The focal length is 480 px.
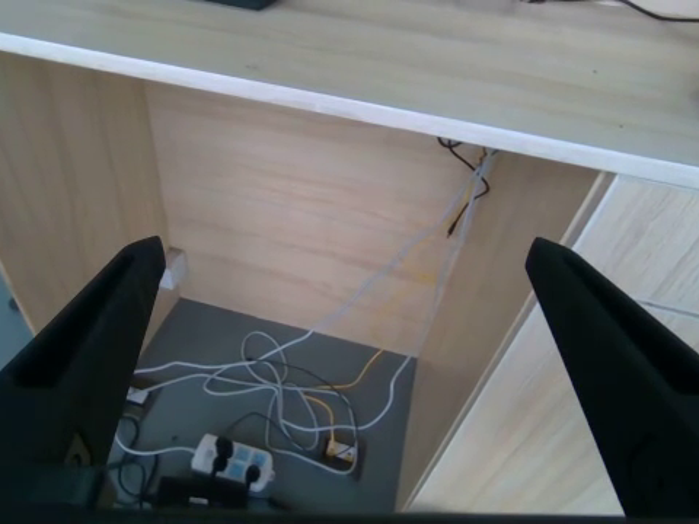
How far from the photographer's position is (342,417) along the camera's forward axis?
121.9cm

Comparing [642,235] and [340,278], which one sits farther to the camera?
[340,278]

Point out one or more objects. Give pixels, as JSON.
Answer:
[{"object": "cables", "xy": [271, 393]}]

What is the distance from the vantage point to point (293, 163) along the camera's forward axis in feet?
3.403

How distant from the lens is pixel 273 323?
1.383 m

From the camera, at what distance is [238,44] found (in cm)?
48.8

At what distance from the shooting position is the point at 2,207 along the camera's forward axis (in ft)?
2.324

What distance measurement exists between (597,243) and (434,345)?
656mm

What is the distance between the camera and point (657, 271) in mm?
480

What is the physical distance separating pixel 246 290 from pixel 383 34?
35.92 inches

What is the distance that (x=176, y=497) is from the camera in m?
1.046

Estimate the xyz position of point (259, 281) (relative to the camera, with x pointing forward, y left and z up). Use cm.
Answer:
(130.6, 24.1, -5.5)

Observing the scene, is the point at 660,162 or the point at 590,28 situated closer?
the point at 660,162

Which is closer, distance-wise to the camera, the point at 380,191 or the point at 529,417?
the point at 529,417

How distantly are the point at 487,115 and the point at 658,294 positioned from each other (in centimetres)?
25.4

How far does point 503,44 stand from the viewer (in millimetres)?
577

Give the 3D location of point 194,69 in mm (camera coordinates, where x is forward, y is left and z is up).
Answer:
(434, 141, 176)

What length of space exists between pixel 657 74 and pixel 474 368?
0.420 metres
